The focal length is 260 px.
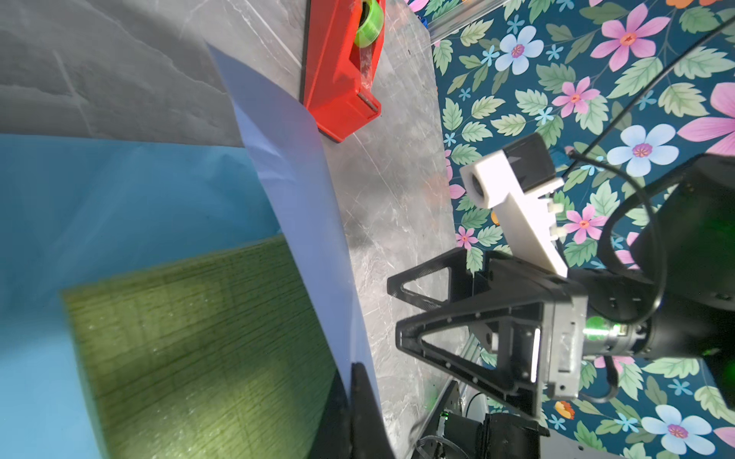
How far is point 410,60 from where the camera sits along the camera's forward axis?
510 millimetres

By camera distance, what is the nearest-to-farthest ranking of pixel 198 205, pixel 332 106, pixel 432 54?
pixel 198 205 → pixel 332 106 → pixel 432 54

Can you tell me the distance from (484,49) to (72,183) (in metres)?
0.769

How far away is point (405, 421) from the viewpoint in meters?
0.372

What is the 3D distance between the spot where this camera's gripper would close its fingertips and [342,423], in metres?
0.029

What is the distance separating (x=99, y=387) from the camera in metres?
0.082

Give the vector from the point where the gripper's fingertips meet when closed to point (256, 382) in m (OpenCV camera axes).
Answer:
(-0.045, 0.016, 0.028)

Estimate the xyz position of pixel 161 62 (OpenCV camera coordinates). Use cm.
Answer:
(-12.7, -10.5, 17.0)

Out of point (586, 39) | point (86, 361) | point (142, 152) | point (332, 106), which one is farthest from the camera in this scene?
point (586, 39)

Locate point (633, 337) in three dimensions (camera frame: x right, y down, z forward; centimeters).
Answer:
(18.1, 6.3, 16.4)

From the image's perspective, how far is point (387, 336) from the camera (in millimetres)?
352

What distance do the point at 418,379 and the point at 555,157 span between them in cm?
52.3

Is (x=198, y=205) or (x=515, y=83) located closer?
(x=198, y=205)

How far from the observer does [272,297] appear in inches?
5.23

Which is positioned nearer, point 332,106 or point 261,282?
point 261,282

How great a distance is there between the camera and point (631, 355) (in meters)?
0.170

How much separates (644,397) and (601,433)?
122 millimetres

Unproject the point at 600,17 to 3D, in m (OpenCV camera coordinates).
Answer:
(0.470, -0.382, 0.485)

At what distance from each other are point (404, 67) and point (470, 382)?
50.6 cm

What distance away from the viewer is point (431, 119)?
57.4 cm

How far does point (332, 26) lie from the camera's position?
25.3cm

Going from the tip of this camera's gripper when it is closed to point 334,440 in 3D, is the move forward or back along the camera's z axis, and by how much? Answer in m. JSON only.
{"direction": "back", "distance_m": 0.033}

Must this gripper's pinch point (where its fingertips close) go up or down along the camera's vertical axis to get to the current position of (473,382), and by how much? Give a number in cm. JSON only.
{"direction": "down", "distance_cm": 3.0}

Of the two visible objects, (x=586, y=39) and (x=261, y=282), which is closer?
(x=261, y=282)

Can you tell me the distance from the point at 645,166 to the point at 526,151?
53.7 centimetres

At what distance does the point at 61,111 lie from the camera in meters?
0.132
